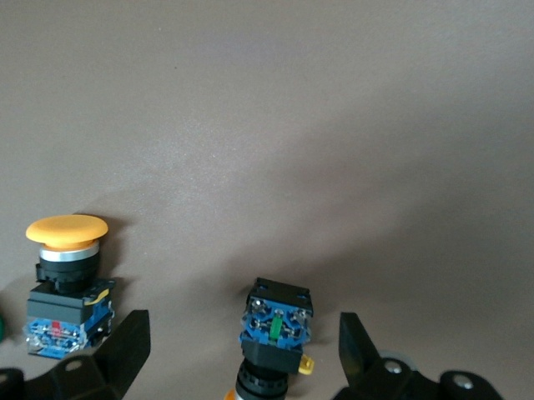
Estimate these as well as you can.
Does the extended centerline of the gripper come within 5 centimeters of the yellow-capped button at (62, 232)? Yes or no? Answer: No
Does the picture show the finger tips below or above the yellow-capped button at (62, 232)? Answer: Below
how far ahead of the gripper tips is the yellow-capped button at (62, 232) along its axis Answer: 0.8 centimeters
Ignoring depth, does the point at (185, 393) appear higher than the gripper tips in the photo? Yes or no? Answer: No
